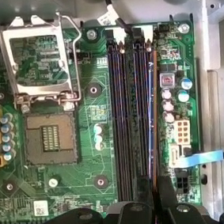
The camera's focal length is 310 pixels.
How wide does the processor socket located at (48, 134) measure?
Options: 2.1 centimeters | 4.0 centimeters
4.0 centimeters

Work out how far the processor socket located at (48, 134) is from the camera's viewpoint.
Options: 25.2 centimeters | 120.3 centimeters | 55.0 centimeters | 11.5 centimeters
25.2 centimeters

